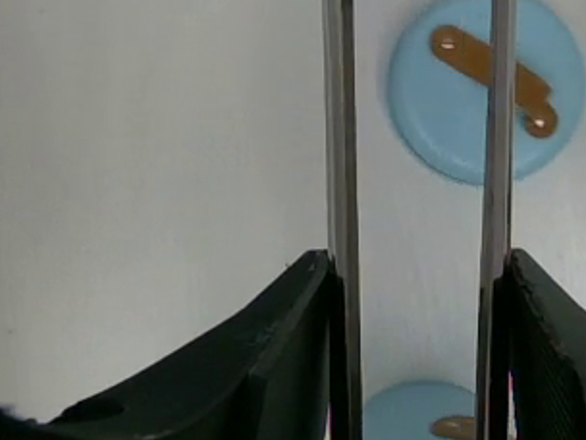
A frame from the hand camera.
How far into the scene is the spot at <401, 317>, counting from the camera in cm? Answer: 41.9
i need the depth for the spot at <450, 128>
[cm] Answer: 39.1
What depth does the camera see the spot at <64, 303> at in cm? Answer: 42.7
